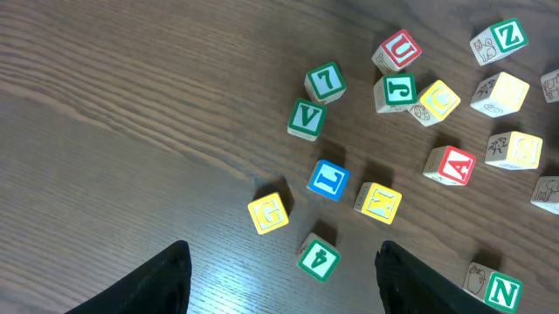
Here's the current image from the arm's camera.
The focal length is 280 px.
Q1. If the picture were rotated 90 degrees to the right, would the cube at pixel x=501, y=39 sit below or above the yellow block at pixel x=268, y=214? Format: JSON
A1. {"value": "below"}

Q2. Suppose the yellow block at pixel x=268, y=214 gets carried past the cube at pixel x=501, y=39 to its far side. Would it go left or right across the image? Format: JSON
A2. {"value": "right"}

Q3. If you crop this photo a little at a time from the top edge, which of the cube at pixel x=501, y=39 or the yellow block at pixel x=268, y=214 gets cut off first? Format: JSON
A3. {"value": "the cube"}

